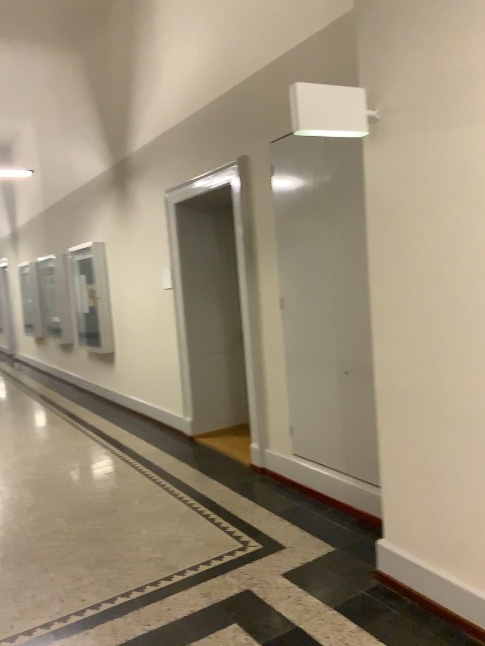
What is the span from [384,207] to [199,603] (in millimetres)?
2094

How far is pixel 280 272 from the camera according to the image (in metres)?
4.01

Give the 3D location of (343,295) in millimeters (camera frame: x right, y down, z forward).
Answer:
(643, -130, 3396)

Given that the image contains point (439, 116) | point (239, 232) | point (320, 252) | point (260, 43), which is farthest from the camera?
point (239, 232)

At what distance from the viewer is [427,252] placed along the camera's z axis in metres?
2.29

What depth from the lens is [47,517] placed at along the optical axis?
12.3ft

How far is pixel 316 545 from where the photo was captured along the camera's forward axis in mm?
3078

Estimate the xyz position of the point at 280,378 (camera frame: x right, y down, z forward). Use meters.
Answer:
(0.30, 0.48, 4.12)

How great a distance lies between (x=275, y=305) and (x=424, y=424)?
6.19 feet

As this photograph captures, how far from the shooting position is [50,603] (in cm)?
273

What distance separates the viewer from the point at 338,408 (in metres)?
3.57

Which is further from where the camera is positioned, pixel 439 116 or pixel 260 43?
pixel 260 43

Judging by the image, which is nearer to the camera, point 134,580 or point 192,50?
point 134,580

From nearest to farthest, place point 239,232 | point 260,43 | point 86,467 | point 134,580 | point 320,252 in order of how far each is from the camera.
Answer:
point 134,580
point 320,252
point 260,43
point 239,232
point 86,467

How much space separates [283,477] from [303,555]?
1.16 meters

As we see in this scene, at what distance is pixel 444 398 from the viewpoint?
2.29 metres

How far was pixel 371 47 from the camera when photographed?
8.16 ft

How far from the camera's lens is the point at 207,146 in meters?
4.72

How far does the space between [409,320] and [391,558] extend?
3.88 ft

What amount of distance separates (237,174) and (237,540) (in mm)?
2704

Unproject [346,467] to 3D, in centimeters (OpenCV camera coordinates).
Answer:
(69, 100, 358)

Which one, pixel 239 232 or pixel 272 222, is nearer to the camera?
pixel 272 222

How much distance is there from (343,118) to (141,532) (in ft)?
8.87
